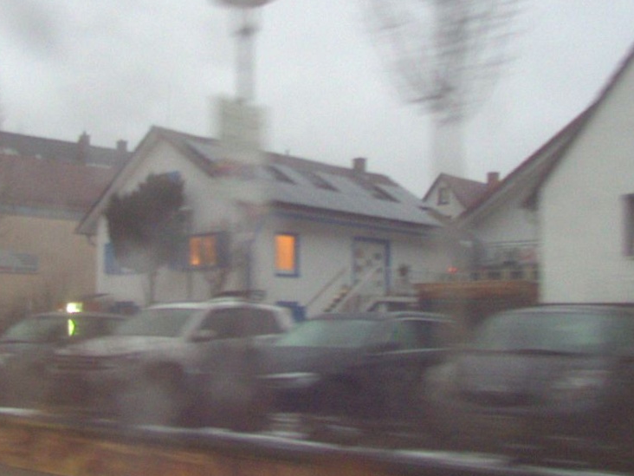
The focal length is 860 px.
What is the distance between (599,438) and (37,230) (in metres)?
35.9

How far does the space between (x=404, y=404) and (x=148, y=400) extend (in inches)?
78.4

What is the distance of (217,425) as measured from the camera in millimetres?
6494

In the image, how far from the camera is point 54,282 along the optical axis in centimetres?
3881

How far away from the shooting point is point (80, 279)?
39959 mm

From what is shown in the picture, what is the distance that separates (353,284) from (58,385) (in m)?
23.3

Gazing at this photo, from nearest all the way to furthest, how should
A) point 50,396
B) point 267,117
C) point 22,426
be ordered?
point 22,426 < point 50,396 < point 267,117

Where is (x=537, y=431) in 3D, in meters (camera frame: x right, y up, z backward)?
(1.47, -1.27, -6.02)

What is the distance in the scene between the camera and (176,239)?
27.6 meters

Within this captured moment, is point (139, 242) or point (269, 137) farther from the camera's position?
point (139, 242)

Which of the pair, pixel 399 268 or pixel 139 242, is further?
pixel 399 268

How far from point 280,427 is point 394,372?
1.05 m

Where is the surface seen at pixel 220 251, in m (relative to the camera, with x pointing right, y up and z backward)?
(-2.90, -0.41, -25.65)

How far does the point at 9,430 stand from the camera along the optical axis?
7.27 metres

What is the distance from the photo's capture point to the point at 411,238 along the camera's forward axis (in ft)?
113

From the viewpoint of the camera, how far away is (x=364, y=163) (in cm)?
3825

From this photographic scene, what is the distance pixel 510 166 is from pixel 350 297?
35.0 feet

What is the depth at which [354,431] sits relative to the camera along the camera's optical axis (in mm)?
6188

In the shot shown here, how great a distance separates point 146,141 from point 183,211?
2.83 metres

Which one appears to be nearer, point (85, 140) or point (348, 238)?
point (348, 238)

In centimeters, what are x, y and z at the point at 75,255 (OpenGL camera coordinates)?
(-1138, -75, -3978)

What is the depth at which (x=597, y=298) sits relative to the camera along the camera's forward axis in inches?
767

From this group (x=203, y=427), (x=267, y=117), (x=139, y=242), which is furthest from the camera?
(x=139, y=242)
